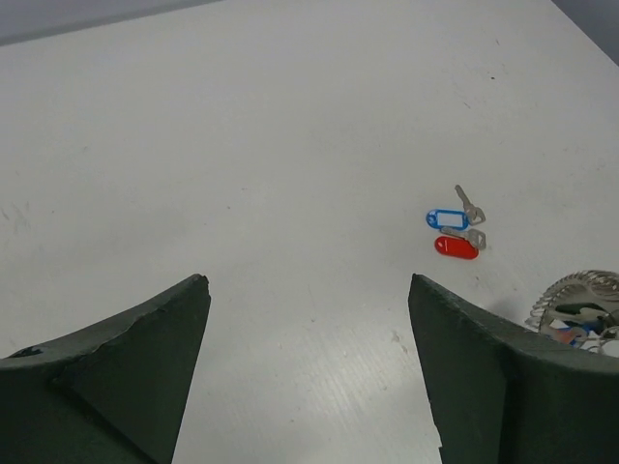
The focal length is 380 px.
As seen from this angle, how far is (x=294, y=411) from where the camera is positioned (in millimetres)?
326

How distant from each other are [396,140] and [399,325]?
0.224m

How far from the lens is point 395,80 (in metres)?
0.503

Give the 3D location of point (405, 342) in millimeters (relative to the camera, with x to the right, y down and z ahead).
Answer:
(92, 103, 364)

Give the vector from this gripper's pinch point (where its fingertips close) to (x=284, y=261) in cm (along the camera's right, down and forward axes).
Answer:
(-2.5, 0.8, 23.1)

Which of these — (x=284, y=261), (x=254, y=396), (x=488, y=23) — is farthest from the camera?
(x=488, y=23)

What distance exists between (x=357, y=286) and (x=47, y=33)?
1.577 feet

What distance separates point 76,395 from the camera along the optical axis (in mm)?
66

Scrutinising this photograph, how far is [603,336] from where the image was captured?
0.268 meters

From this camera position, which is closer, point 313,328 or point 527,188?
point 313,328

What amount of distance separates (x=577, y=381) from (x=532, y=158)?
50.7cm

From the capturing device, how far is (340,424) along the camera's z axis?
327mm

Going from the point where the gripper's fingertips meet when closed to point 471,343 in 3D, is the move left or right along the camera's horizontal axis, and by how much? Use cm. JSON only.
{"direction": "right", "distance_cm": 3.9}

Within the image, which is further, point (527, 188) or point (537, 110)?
point (537, 110)

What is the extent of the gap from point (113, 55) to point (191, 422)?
16.74 inches

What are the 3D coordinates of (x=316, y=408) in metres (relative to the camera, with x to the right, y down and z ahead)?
(0.006, 0.151, 0.329)

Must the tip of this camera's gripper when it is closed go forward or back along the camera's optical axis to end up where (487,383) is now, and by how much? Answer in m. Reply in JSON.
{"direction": "back", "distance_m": 0.066}

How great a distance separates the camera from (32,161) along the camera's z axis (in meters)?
0.385

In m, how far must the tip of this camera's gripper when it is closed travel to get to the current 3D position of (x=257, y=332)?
0.217

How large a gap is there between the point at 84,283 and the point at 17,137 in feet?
0.607

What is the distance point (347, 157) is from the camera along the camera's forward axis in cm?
44.2

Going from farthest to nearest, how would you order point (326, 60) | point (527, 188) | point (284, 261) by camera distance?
point (326, 60)
point (527, 188)
point (284, 261)

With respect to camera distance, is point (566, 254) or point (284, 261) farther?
point (566, 254)

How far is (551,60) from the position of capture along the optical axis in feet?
1.857

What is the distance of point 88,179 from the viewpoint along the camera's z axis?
15.20 inches

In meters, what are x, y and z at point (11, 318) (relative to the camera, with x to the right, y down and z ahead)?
(-0.258, 0.072, 0.324)

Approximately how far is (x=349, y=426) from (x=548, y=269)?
280mm
